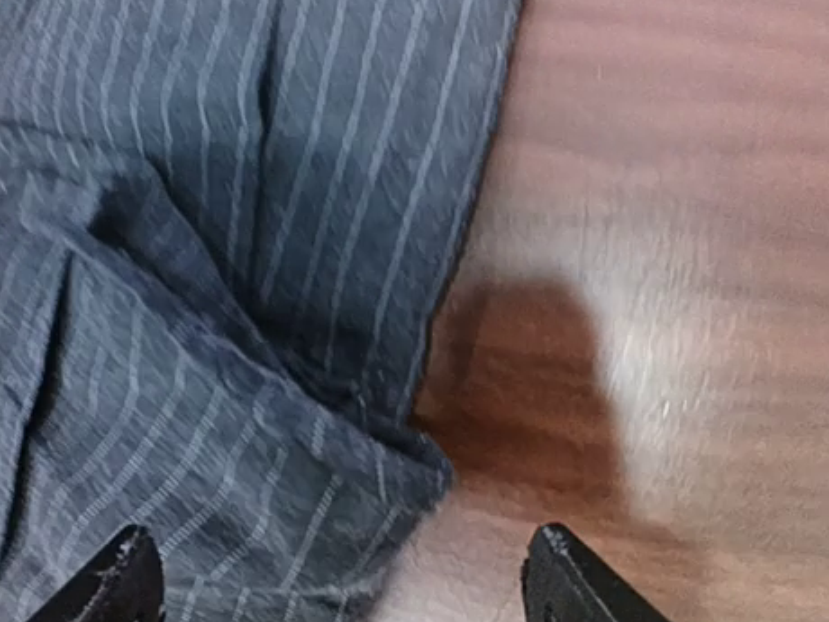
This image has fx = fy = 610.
Question: distance gripper fingertips→the pinstriped shirt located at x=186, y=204? Reply in plain English.
Answer: Straight-line range from the fingertips to the pinstriped shirt: 103 millimetres.

